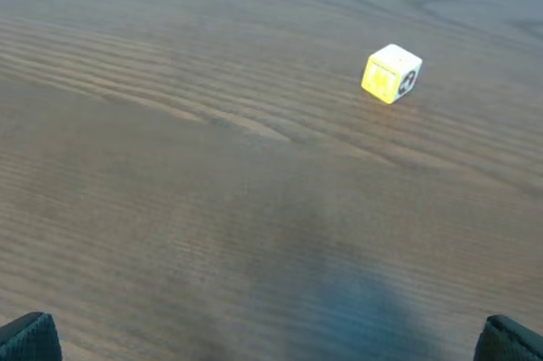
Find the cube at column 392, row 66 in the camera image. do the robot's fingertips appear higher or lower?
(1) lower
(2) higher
1
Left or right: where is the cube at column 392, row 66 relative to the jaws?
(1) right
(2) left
1
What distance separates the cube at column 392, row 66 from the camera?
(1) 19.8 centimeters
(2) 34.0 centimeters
2
